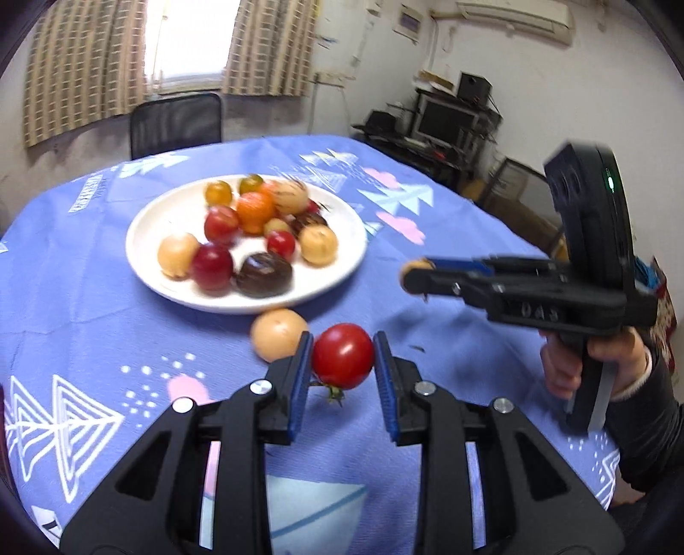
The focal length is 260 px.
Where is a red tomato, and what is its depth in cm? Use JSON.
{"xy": [343, 357], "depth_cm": 10.6}
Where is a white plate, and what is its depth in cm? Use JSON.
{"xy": [179, 211], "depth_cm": 27.9}
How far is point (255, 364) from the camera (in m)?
0.171
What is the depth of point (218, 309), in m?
0.162
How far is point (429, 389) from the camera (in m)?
0.076
